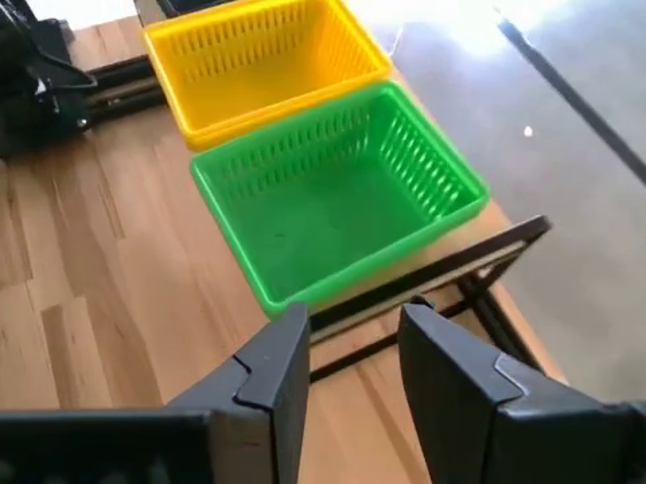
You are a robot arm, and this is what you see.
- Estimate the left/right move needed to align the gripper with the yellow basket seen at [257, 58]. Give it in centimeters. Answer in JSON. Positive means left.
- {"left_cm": 6.2}
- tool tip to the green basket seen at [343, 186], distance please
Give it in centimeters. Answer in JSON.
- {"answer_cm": 23.2}
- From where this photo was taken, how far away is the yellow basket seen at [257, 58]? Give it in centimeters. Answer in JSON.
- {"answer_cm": 38.0}
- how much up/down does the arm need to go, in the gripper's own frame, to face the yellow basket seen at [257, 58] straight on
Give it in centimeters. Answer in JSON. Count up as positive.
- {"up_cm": 7.3}
